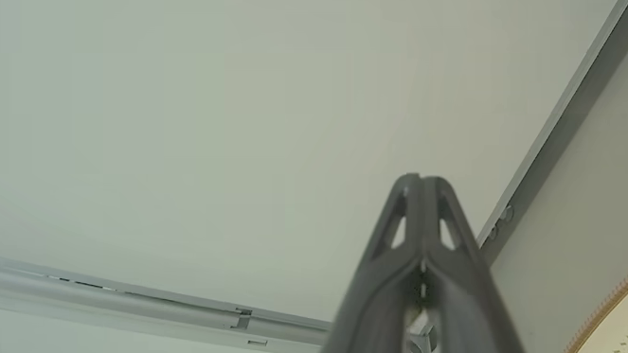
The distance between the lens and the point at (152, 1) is 72.1 centimeters.
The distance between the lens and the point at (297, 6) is 70.5 centimeters.
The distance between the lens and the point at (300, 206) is 91.2 centimeters.
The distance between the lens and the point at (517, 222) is 92.3 centimeters.
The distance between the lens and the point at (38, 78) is 80.2 centimeters.
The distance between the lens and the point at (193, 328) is 96.4 centimeters.
